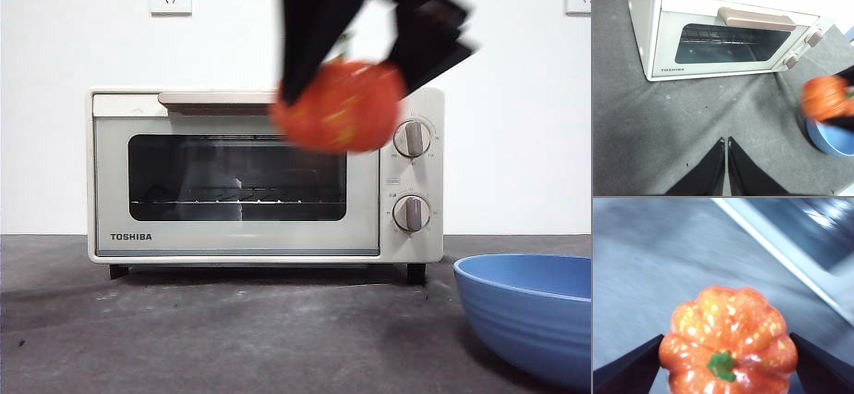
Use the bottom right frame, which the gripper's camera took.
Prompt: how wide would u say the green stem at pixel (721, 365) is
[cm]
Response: 1.3

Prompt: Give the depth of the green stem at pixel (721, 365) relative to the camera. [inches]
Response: 3.6

